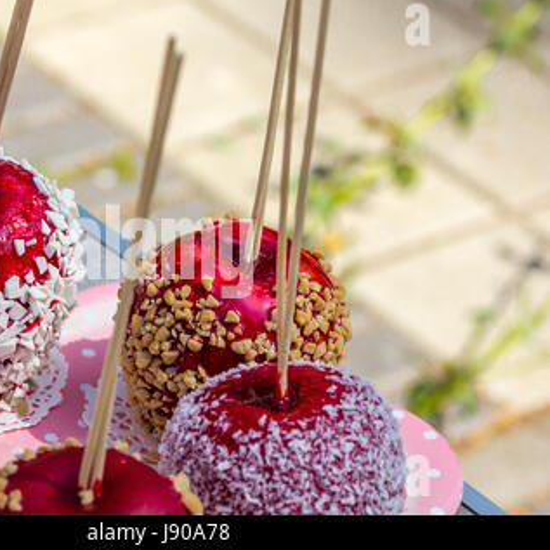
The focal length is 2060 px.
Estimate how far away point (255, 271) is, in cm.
69.2
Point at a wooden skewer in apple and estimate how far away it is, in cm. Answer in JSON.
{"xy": [127, 288], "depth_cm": 58.2}
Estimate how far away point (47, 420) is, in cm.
71.2
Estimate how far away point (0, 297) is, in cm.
67.2
